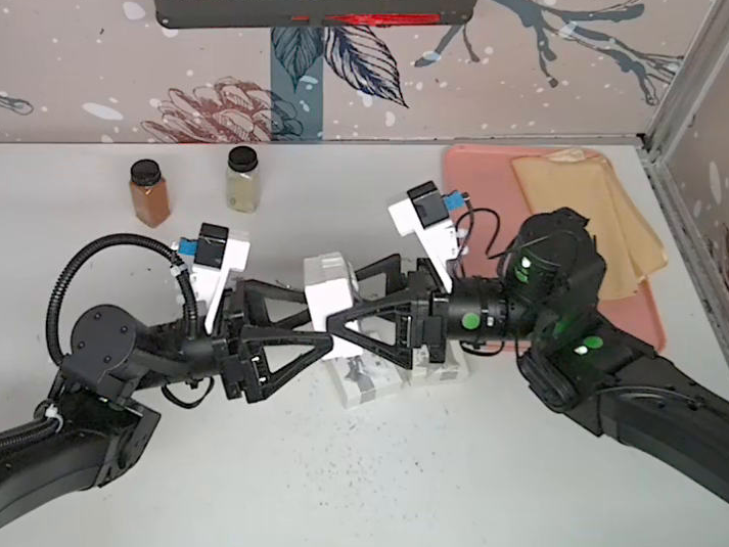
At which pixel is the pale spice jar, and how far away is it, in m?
(242, 177), 1.087 m
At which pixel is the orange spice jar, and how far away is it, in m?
(152, 199), 1.095 m
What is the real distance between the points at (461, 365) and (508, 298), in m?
0.316
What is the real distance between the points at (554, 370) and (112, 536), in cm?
55.4
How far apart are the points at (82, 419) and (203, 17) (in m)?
0.516
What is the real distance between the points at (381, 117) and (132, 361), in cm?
75.0
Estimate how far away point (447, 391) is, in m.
0.943
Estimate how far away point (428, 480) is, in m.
0.883
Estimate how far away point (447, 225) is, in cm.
63.8
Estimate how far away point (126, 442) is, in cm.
65.6
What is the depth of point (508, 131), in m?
1.267
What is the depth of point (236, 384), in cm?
65.2
